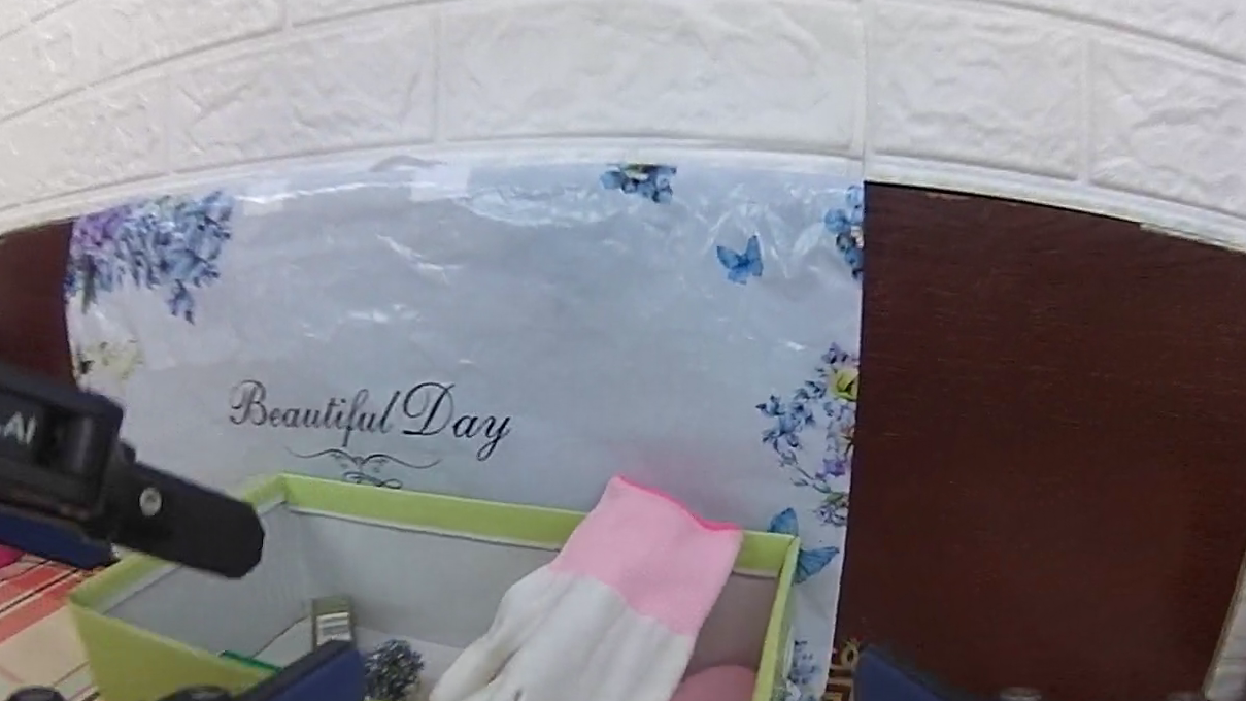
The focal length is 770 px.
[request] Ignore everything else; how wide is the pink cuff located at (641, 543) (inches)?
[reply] I'd estimate 2.6in.
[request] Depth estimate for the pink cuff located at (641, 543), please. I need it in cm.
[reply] Depth: 31.3cm.
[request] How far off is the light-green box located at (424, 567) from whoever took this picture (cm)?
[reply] 38.5cm from the camera.
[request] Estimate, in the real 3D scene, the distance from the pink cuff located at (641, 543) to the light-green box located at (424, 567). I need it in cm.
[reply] About 13.1cm, straight-line.
